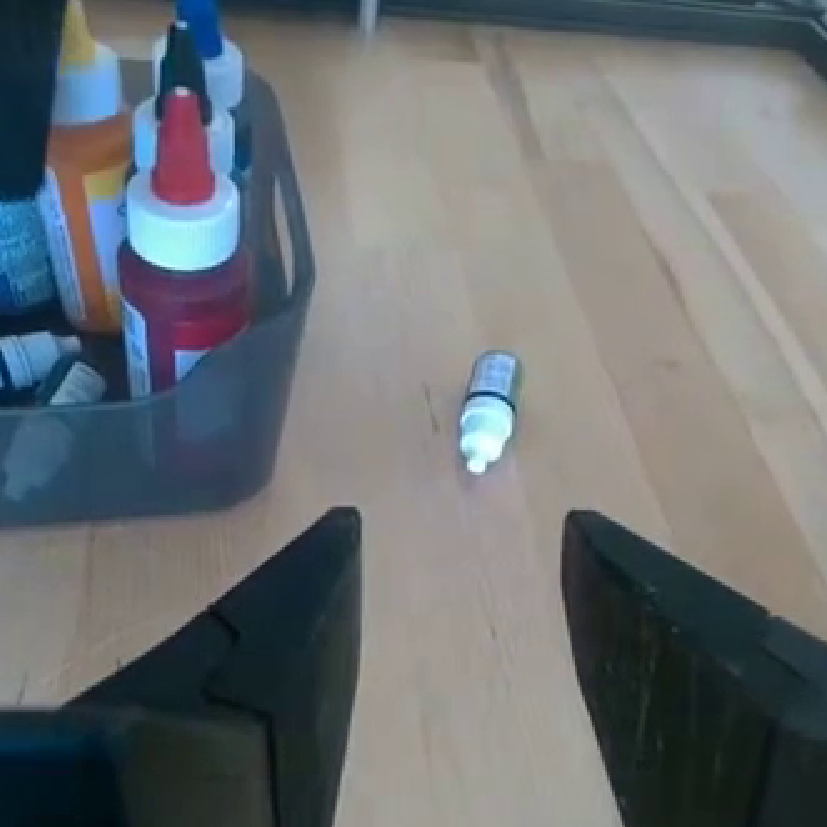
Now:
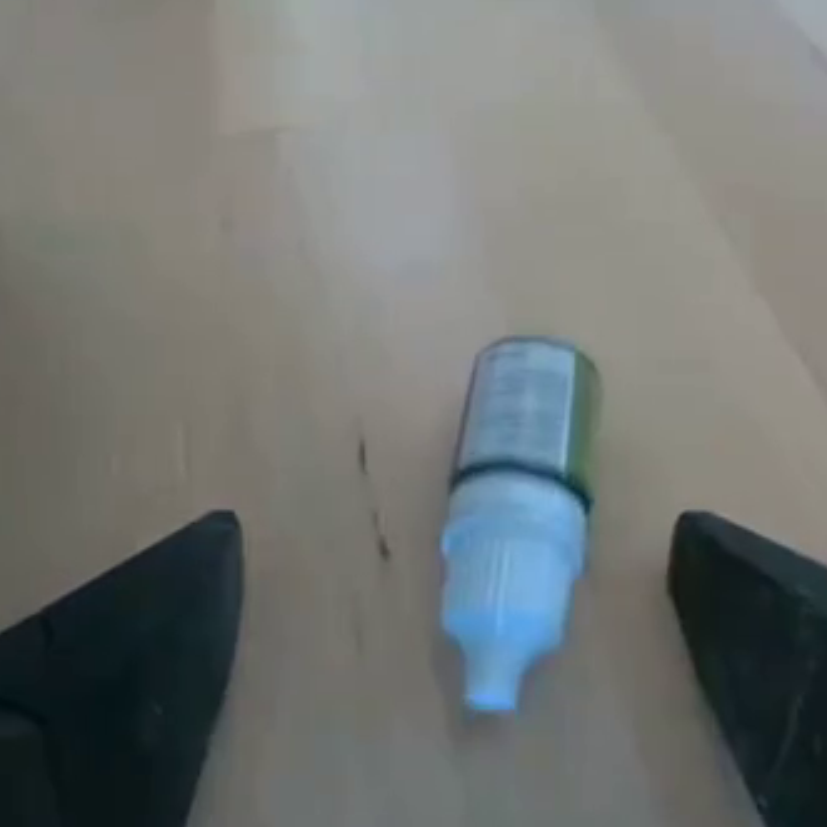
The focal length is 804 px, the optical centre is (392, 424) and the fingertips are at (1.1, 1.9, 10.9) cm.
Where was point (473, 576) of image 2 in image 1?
[472, 430]
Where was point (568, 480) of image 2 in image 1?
[508, 401]
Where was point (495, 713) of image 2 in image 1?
[477, 478]
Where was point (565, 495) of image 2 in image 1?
[507, 405]
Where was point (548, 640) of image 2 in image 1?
[496, 456]
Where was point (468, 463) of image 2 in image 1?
[473, 393]
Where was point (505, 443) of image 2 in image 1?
[488, 386]
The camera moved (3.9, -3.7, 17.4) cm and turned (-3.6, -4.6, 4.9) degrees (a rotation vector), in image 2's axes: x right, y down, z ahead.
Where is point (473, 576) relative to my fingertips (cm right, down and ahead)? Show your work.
In image 1: (472, 430)
Lens distortion: small
With the camera's turn undone = (472, 430) rotated by (3.6, 4.6, -4.9) degrees = (536, 370)
Parallax in y = 370 - 576 = -206 px
Pixels from centre = 370 - 424 = -54 px
Depth = (focal length × move down - pixels from centre × move ahead) / parallax = (804 × (-3.7) - (-54) × 17.4) / (-206) = (-2974.8 - (-939.6)) / (-206) = -2035.2 / (-206) = 9.9 cm
Right of the camera = (x - centre x) × depth / focal length = (473 - 392) × 9.9 / 804 = 1.0 cm
Down from the camera = (y - centre y) × depth / focal length = (576 - 424) × 9.9 / 804 = 1.9 cm
From the fingertips = (right, down, depth) - fingertips = (1.0, 1.9, 9.9) - (1.1, 1.9, 10.9) = (-0.1, 0.0, -1.0) cm
Between the fingers? yes
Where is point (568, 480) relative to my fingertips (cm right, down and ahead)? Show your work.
In image 1: (508, 401)
Lens distortion: small
With the camera's turn undone = (508, 401) rotated by (3.6, 4.6, -4.9) degrees = (571, 337)
Parallax in y = 337 - 480 = -143 px
Pixels from centre = 337 - 424 = -87 px
Depth = (focal length × move down - pixels from centre × move ahead) / parallax = (804 × (-3.7) - (-87) × 17.4) / (-143) = (-2974.8 - (-1513.8)) / (-143) = -1461 / (-143) = 10.2 cm
Right of the camera = (x - centre x) × depth / focal length = (568 - 392) × 10.2 / 804 = 2.2 cm
Down from the camera = (y - centre y) × depth / focal length = (480 - 424) × 10.2 / 804 = 0.7 cm
From the fingertips = (right, down, depth) - fingertips = (2.2, 0.7, 10.2) - (1.1, 1.9, 10.9) = (1.1, -1.2, -0.7) cm
Between the fingers? maybe
